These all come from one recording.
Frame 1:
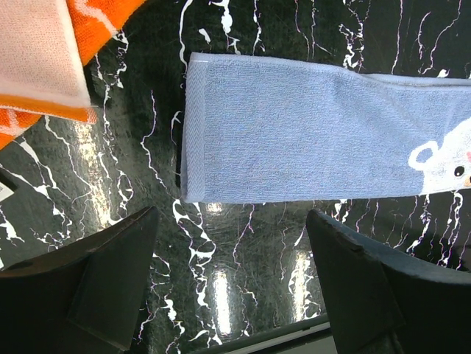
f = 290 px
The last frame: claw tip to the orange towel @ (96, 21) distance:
15.4 centimeters
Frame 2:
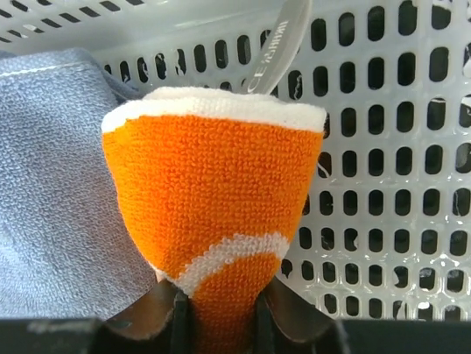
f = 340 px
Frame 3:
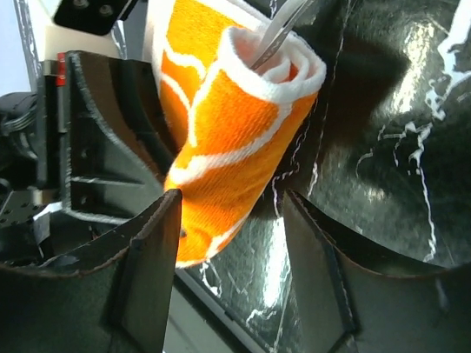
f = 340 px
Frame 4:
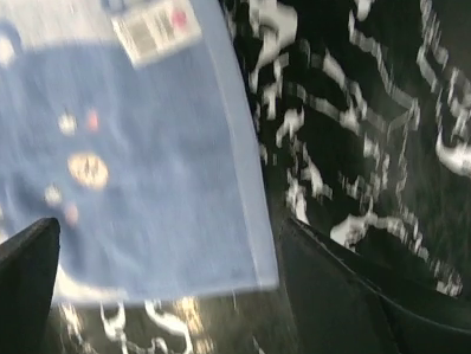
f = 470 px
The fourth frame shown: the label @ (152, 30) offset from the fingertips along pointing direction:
17.5 centimeters
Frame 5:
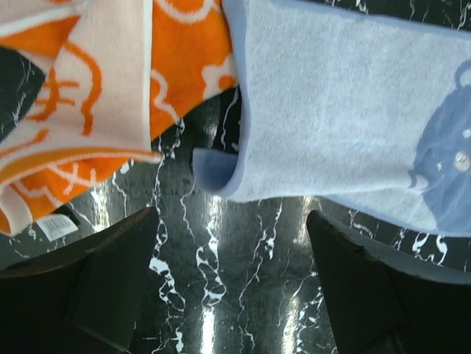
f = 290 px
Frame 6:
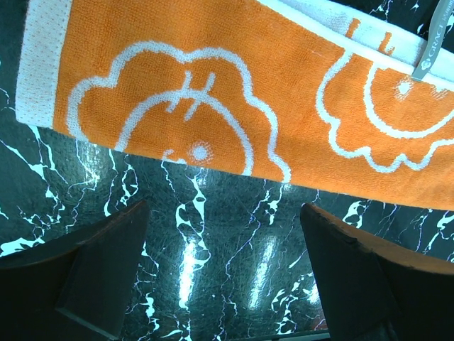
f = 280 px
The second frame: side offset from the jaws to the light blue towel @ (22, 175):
Left by 7.4 centimeters
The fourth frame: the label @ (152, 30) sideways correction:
Left by 1.1 centimeters
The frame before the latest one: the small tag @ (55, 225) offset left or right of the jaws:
Left by 16.6 centimeters
